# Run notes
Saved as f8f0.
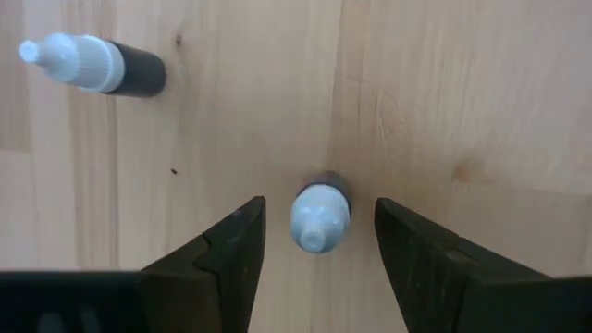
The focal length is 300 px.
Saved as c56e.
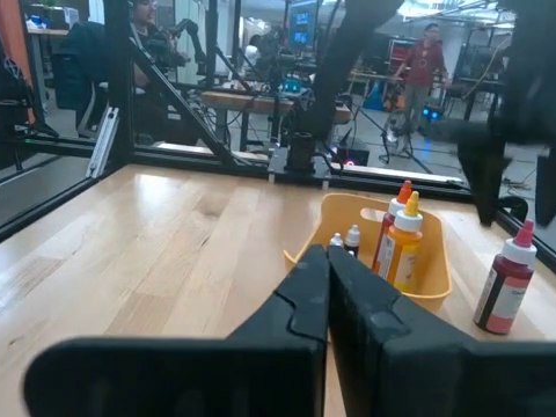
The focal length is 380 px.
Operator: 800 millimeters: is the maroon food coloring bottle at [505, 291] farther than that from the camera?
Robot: No
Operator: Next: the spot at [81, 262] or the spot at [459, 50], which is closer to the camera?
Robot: The spot at [81, 262]
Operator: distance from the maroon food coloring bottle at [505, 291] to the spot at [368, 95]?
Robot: 3615 millimeters
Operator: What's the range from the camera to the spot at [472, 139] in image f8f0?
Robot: 108 millimeters
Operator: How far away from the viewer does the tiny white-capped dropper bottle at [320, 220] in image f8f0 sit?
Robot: 77 millimeters
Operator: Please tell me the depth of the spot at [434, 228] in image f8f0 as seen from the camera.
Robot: 80 millimeters
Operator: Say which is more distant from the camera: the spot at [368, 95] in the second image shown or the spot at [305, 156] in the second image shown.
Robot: The spot at [368, 95] in the second image shown
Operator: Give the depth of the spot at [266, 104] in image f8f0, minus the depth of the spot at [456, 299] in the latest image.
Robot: -309 millimeters
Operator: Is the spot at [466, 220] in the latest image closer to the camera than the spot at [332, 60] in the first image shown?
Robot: No
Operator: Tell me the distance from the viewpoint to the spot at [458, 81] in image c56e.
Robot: 3574 millimeters
